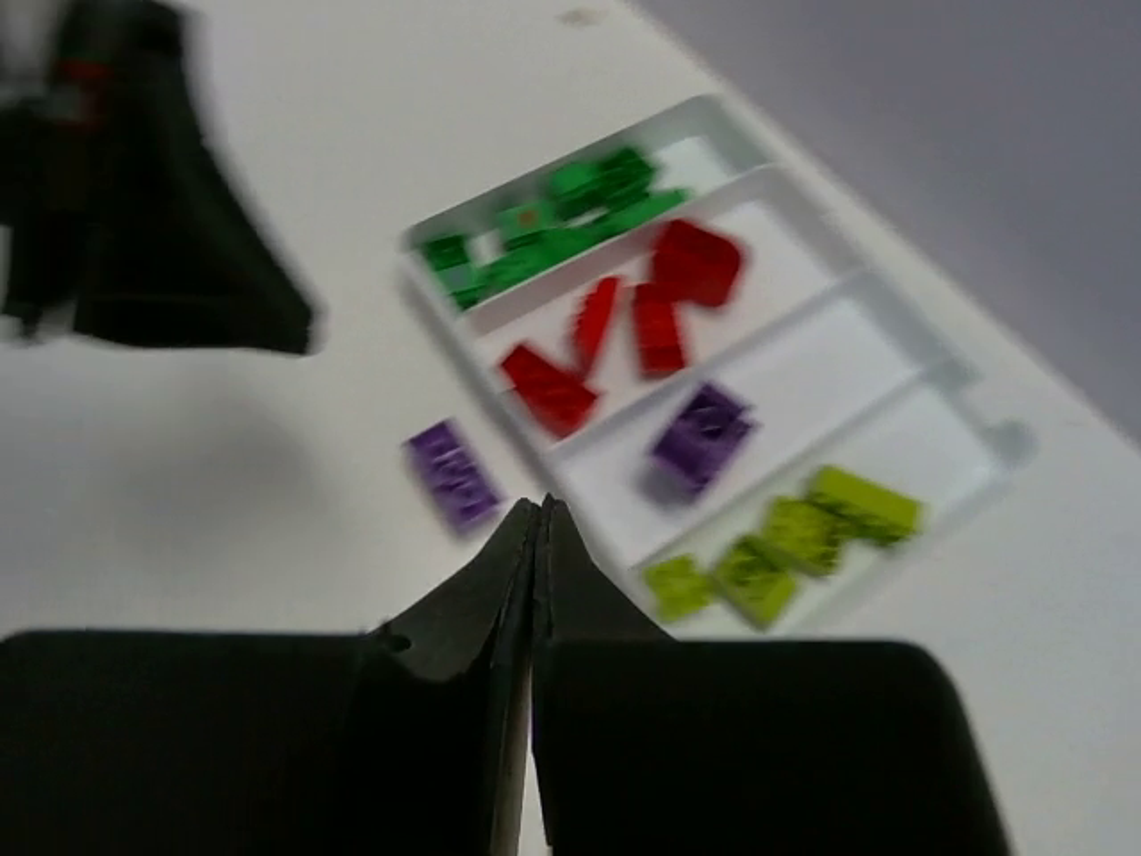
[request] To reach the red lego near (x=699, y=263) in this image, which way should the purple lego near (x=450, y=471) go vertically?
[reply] up
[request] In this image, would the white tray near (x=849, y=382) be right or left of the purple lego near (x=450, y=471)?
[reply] right
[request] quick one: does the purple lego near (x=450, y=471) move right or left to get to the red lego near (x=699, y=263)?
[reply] right
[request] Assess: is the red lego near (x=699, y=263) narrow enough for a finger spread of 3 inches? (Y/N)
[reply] Y
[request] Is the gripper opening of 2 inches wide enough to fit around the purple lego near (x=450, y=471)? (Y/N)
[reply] Y
